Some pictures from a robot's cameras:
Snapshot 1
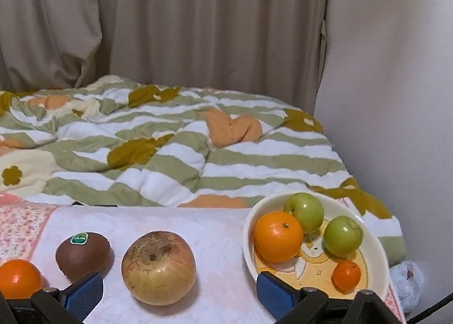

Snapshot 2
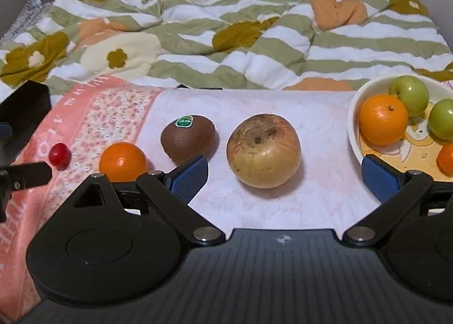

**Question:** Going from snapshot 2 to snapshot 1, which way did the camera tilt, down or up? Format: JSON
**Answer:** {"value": "up"}

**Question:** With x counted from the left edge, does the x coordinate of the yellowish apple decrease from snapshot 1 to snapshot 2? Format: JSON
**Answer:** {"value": "no"}

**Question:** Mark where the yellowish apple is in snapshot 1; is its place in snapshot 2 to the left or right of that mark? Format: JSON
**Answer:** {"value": "right"}

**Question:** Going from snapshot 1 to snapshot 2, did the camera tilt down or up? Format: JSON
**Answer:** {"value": "down"}

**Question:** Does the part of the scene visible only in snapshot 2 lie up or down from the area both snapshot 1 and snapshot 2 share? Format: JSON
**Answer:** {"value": "down"}

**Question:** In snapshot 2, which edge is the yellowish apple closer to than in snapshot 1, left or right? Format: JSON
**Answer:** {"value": "right"}

